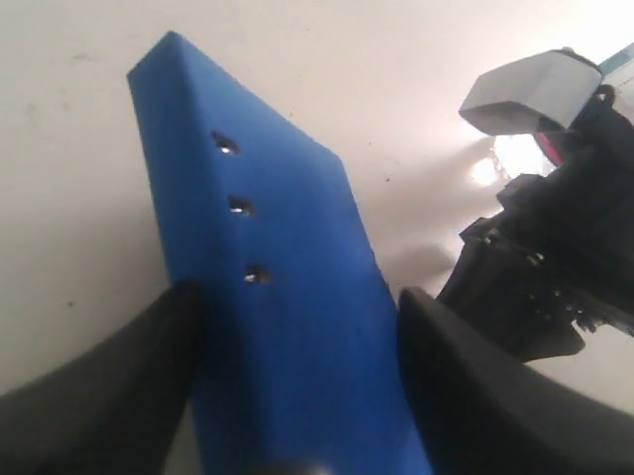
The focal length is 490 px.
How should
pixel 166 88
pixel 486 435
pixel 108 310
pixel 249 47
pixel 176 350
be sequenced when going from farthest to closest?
pixel 249 47 > pixel 108 310 > pixel 166 88 > pixel 176 350 > pixel 486 435

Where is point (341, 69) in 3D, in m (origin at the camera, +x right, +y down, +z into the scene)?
(0.017, -0.097, 0.326)

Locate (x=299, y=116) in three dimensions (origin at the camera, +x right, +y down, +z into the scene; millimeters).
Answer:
(-9, -58, 282)

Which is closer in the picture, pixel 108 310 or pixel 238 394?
pixel 238 394

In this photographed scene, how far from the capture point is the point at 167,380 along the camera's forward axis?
0.073m

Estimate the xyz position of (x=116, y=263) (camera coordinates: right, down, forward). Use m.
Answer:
(-0.075, 0.018, 0.185)

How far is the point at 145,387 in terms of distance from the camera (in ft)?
0.242

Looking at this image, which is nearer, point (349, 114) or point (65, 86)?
point (65, 86)

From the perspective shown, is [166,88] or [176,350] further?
[166,88]

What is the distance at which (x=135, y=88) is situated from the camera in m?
0.125

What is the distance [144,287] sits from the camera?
18.6 centimetres

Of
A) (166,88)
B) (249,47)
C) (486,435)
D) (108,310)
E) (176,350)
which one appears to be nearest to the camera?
(486,435)

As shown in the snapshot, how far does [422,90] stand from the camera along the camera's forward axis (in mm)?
372

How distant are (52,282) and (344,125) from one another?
0.187 m

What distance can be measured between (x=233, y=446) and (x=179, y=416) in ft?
0.072

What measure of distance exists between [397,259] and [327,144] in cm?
7.7

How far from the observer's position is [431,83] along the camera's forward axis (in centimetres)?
38.5

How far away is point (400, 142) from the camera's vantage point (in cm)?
32.6

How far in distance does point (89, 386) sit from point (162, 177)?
2.33 inches

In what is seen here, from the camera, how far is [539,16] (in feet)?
1.989

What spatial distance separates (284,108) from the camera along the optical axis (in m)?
0.278

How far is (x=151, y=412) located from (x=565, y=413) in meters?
0.055

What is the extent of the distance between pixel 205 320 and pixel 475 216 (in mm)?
274
